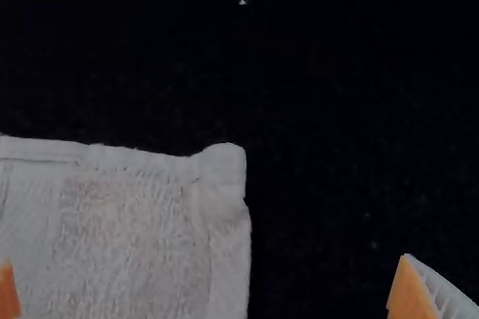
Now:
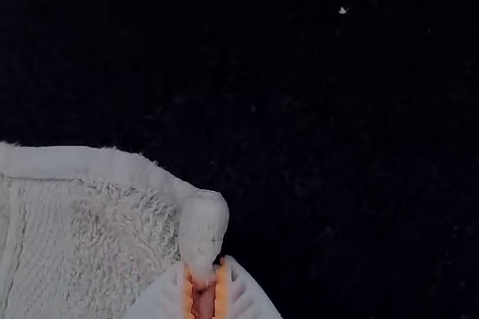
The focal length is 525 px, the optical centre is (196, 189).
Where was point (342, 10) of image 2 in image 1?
[241, 2]
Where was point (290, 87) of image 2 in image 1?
[199, 66]
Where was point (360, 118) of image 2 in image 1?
[260, 85]
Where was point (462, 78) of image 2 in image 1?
[354, 44]
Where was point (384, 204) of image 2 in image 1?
[284, 152]
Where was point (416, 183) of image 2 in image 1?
[313, 133]
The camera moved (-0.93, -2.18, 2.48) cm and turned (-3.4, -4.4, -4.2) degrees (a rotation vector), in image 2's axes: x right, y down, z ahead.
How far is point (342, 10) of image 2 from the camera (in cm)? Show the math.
In image 1: (241, 2)
Lens distortion: too large to triangulate
Estimated depth: about 15.2 cm
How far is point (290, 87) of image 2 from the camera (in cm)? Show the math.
In image 1: (199, 66)
Lens distortion: small
Without the rotation = (199, 66) rotated by (3.4, 4.4, 4.2) degrees = (250, 34)
Disparity in y = 34 - 87 = -53 px
Pixels from centre = 34 - 189 = -155 px
Depth = (focal length * move down - pixels from centre * move ahead) / disparity = (525 * (-2.18) - (-155) * 2.48) / (-53) = (-1144.5 - (-384.4)) / (-53) = -760.1 / (-53) = 14.3 cm
